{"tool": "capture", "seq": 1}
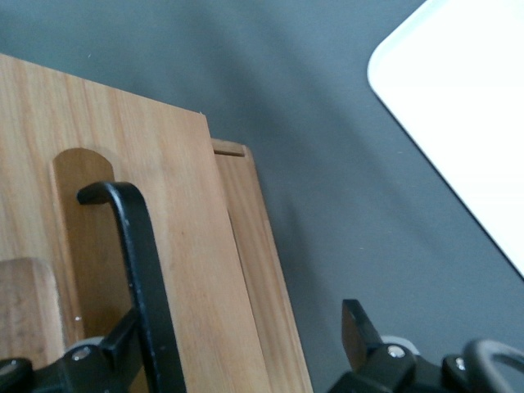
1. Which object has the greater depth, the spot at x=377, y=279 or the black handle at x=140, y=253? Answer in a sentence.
When the spot at x=377, y=279 and the black handle at x=140, y=253 are compared by camera distance, the farther is the spot at x=377, y=279.
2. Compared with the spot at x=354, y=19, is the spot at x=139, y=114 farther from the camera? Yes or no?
No.
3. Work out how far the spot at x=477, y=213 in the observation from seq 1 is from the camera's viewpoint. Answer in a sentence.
From where the picture was taken, the spot at x=477, y=213 in the observation from seq 1 is about 29.1 cm away.
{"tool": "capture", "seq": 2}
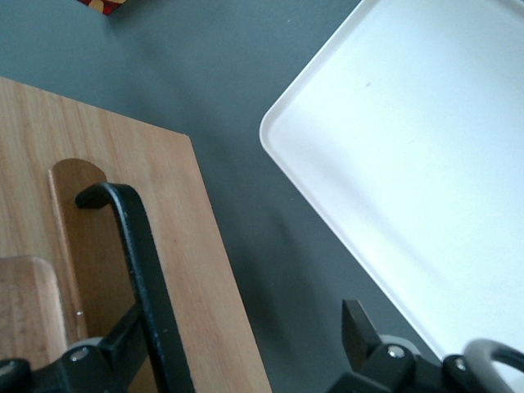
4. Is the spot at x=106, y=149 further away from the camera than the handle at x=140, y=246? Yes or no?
Yes.
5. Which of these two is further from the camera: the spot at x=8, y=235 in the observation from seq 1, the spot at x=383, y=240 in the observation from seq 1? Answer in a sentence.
Between the spot at x=8, y=235 in the observation from seq 1 and the spot at x=383, y=240 in the observation from seq 1, the greater distance from the camera belongs to the spot at x=383, y=240 in the observation from seq 1.
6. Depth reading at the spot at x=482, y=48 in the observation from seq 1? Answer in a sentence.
The range from the camera to the spot at x=482, y=48 in the observation from seq 1 is 28.4 cm.
